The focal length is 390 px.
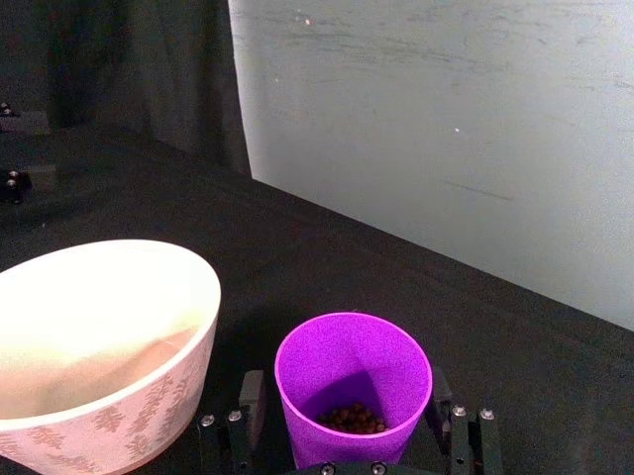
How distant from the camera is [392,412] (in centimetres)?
19.1

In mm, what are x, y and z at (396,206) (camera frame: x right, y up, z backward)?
(156, 62, -758)

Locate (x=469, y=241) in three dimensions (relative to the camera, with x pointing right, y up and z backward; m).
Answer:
(0.270, -0.007, -0.687)

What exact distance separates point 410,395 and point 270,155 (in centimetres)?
83.1

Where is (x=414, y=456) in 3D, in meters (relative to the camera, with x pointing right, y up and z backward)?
(0.055, -0.123, -0.218)

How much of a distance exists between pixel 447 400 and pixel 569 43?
1.765 feet

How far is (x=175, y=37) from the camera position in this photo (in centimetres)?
77.6

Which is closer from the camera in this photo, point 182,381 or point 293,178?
point 182,381

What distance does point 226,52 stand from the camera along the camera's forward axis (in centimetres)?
77.6

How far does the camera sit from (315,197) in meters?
0.895

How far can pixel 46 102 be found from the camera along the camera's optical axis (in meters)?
0.713

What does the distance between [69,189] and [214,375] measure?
38.0 centimetres

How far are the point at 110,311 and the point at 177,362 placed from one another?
120 mm

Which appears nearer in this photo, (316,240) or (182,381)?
(182,381)

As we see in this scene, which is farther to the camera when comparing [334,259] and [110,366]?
[334,259]

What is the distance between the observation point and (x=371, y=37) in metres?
0.657

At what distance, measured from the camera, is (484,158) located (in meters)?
0.612

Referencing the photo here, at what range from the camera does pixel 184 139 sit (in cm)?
87.0

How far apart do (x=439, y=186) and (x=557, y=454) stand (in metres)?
0.515

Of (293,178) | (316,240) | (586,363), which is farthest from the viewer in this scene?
(293,178)

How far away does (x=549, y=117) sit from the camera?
534 millimetres

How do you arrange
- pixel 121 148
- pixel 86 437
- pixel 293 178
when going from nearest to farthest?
1. pixel 86 437
2. pixel 121 148
3. pixel 293 178

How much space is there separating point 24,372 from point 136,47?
2.433 feet
